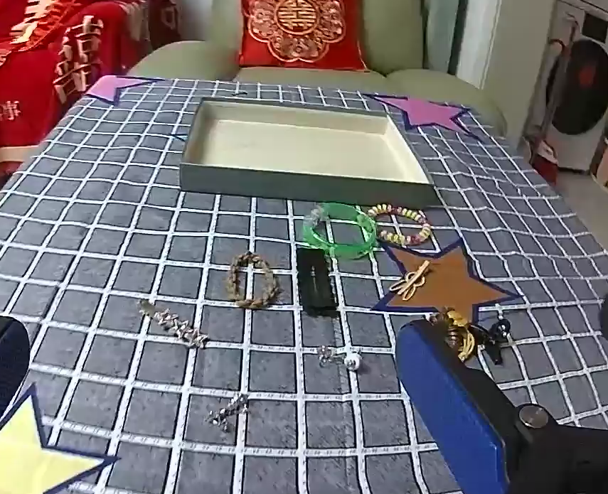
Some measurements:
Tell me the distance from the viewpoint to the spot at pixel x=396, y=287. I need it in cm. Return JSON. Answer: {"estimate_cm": 40}
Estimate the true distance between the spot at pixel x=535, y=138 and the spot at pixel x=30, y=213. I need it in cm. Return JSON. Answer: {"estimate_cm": 196}
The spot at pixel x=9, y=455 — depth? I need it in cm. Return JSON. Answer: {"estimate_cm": 21}
